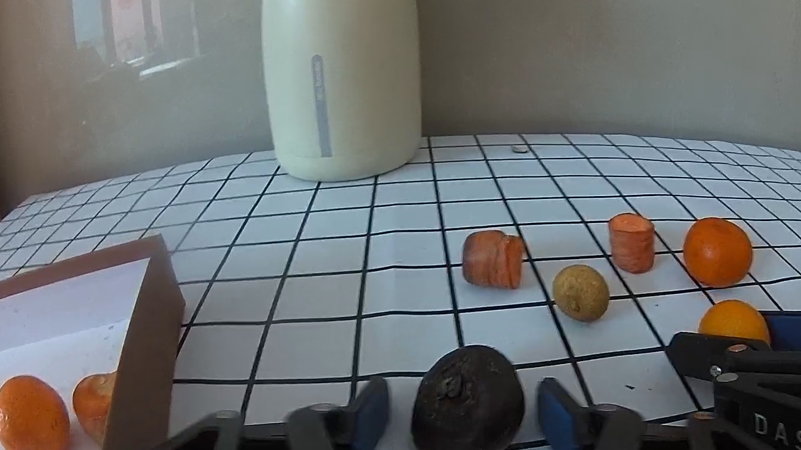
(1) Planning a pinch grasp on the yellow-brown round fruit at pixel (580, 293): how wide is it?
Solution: 2.9 cm.
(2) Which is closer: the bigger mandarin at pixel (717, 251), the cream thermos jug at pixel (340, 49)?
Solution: The bigger mandarin.
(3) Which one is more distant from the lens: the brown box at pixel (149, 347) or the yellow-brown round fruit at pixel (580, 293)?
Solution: The yellow-brown round fruit.
